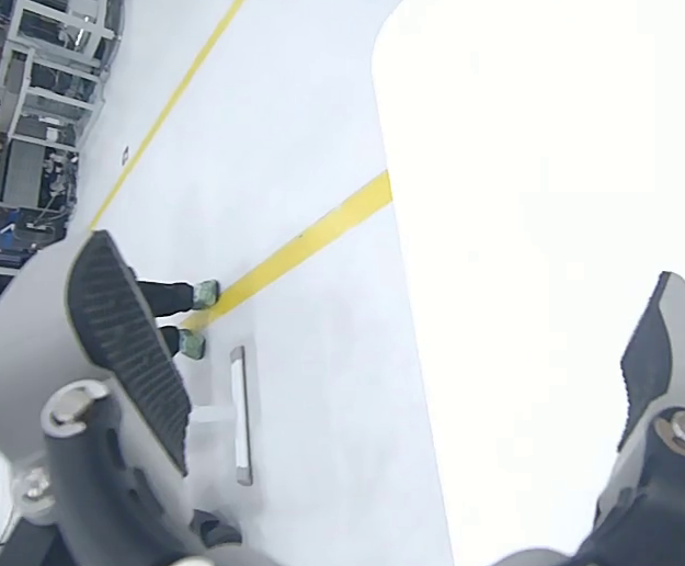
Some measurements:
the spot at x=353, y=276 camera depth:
1.49 m
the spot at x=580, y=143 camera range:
0.29 m
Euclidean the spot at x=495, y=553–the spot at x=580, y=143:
0.26 m
